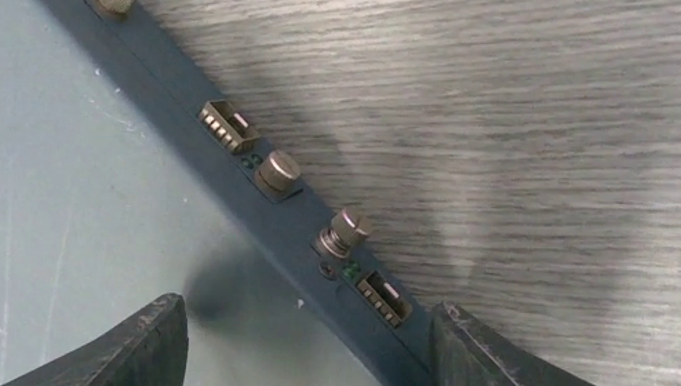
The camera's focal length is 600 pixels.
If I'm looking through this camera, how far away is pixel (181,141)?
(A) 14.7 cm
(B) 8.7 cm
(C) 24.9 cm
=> A
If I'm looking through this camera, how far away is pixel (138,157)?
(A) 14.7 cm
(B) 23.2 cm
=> A
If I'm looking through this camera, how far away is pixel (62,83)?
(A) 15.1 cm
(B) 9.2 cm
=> A
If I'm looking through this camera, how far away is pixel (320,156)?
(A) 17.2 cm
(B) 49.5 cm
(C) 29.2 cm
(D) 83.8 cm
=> A
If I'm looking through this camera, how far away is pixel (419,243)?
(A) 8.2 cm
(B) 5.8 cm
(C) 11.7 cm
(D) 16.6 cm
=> D
